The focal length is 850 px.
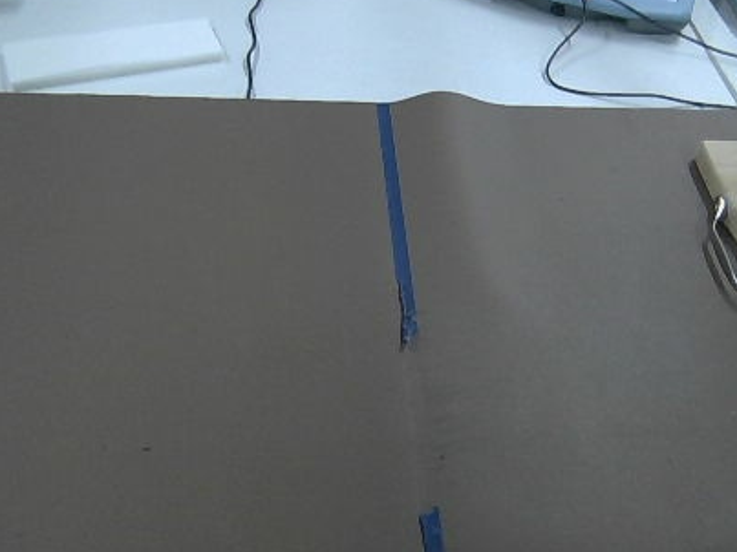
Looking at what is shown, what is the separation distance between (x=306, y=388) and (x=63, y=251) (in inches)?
7.33

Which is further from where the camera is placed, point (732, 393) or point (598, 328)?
point (598, 328)

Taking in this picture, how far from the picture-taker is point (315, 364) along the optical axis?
48.7 centimetres

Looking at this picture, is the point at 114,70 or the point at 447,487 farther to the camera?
the point at 114,70

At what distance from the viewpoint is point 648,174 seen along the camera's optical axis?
2.075ft

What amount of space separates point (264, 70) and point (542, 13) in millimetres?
349

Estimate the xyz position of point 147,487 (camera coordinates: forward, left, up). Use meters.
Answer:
(0.427, 0.110, -0.105)

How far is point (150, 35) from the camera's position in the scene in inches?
36.01

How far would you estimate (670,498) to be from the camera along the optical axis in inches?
17.20

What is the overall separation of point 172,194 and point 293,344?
15.7cm

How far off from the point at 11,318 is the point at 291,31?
21.60 inches

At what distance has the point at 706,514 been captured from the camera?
431mm

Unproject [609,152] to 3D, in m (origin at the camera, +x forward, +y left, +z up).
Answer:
(0.648, -0.185, 0.095)

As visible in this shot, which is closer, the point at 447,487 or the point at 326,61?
the point at 447,487

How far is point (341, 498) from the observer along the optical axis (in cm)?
42.8

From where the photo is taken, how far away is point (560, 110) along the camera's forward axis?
26.91 inches

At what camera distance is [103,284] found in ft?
1.718

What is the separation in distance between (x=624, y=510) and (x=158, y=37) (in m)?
0.705

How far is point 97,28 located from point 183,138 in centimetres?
37.4

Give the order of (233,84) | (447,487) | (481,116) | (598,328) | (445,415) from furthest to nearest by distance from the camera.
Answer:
(233,84) → (481,116) → (598,328) → (445,415) → (447,487)

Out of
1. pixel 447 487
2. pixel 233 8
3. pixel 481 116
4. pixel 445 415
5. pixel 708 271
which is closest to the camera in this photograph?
pixel 447 487

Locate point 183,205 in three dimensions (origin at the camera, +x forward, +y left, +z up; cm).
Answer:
(57.7, 12.4, 4.7)

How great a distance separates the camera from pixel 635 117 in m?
0.684
